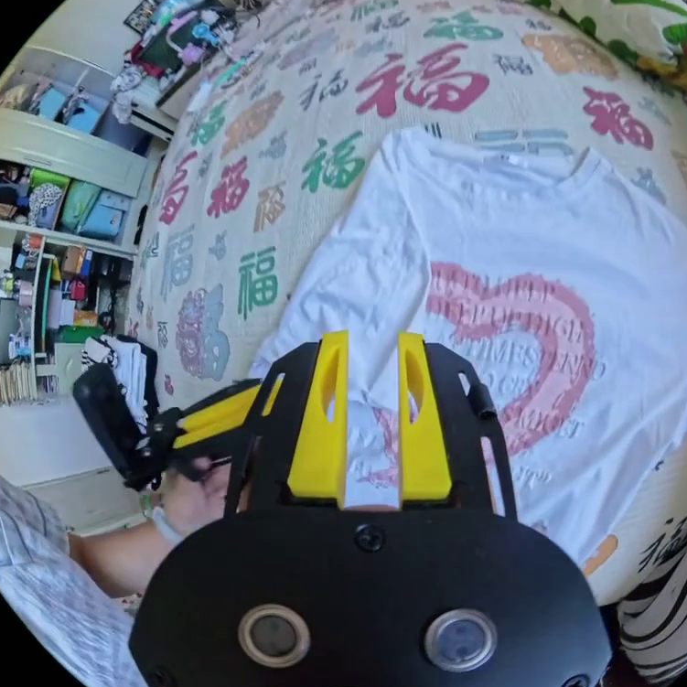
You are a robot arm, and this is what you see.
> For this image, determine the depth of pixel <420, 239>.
25cm
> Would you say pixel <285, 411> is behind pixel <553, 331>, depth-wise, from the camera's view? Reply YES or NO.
NO
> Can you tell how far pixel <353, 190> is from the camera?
29cm
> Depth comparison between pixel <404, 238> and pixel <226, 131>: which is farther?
pixel <226, 131>
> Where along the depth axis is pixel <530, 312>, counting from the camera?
20cm
